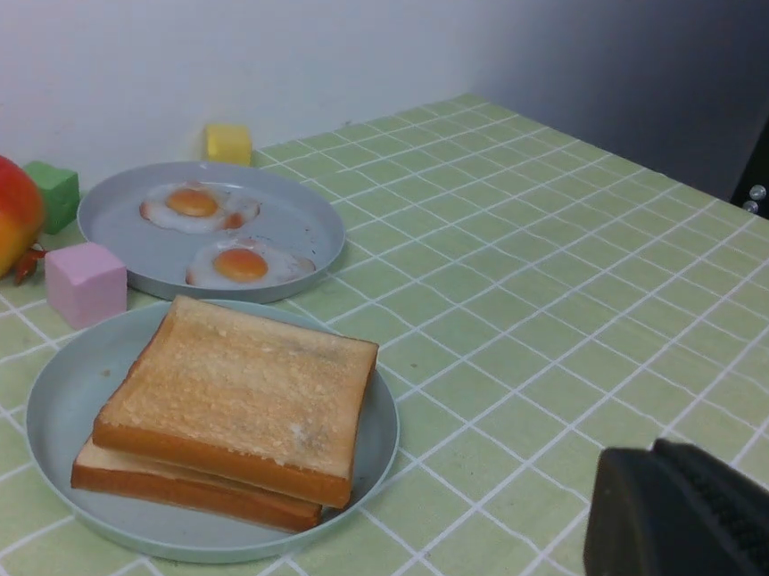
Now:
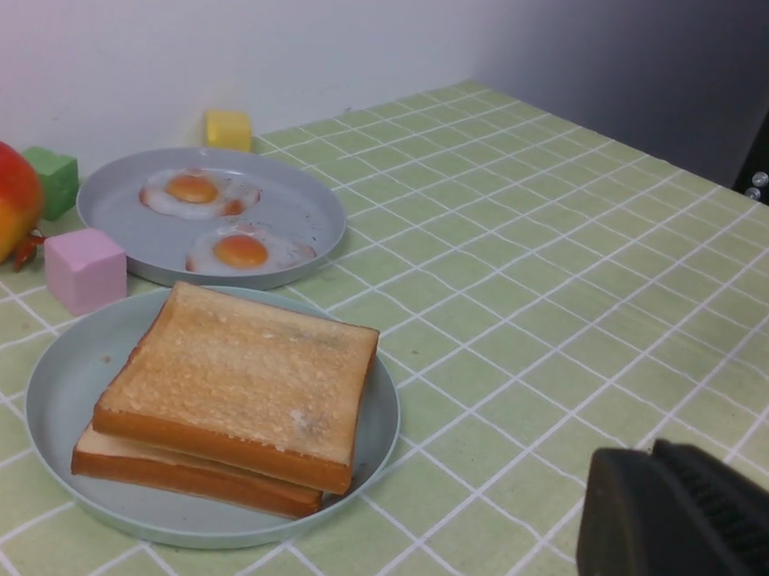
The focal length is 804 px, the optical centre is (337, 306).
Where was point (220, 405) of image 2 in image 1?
[220, 419]
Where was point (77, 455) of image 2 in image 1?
[77, 469]
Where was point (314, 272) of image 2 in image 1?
[313, 285]
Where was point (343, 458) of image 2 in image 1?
[342, 472]
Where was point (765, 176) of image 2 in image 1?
[763, 190]
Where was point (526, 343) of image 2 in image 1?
[525, 356]
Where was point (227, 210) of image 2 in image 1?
[226, 224]
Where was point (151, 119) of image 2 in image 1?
[151, 133]
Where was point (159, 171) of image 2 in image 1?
[159, 185]
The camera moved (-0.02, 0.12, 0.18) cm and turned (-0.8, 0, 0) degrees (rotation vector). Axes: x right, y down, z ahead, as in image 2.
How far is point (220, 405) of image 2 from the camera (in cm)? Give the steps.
Match in image 1: (220, 419)
Lens distortion: small
Without the rotation = (220, 419) rotated by (0.8, 0, 0) degrees = (220, 408)
Parallax in y = 408 - 405 = 3 px, too small to triangulate
Depth ≈ 35.9 cm
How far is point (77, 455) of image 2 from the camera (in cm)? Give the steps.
Match in image 1: (77, 469)
Lens distortion: small
Without the rotation = (77, 469) rotated by (0.8, 0, 0) degrees = (78, 457)
Parallax in y = 457 - 455 = 2 px, too small to triangulate
Depth ≈ 36.3 cm
